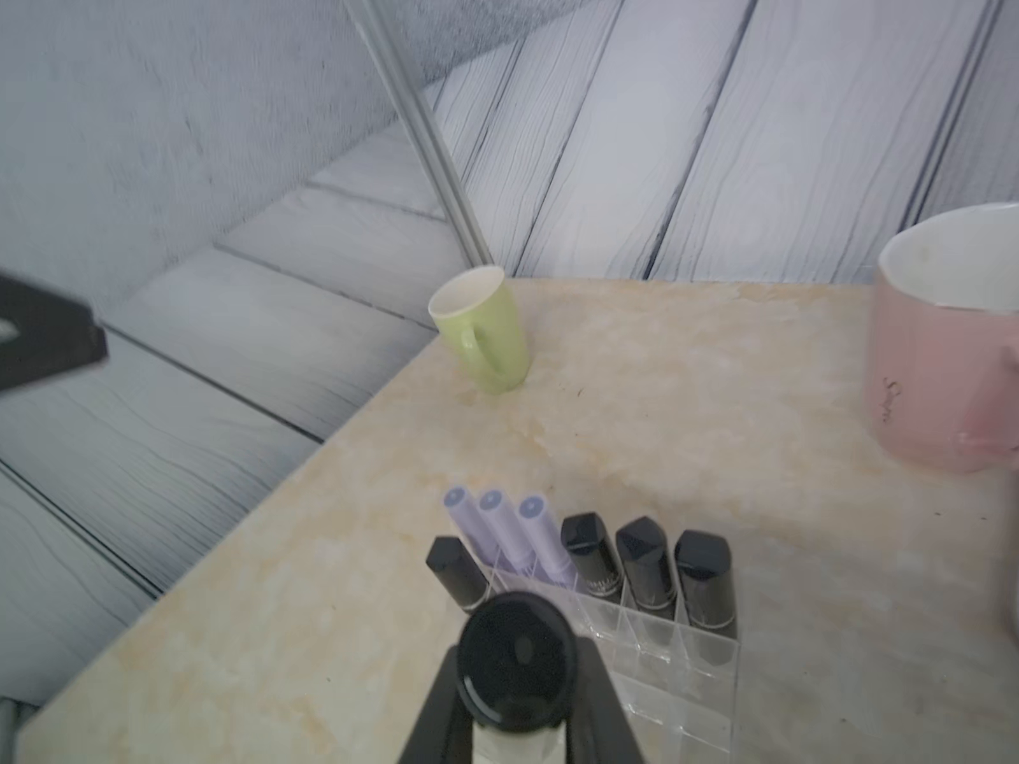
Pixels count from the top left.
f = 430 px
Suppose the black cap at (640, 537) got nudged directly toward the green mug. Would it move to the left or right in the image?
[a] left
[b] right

[a] left

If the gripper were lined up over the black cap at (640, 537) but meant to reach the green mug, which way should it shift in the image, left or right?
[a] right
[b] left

[b] left

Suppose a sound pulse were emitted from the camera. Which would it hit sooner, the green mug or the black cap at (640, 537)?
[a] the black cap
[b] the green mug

[a] the black cap

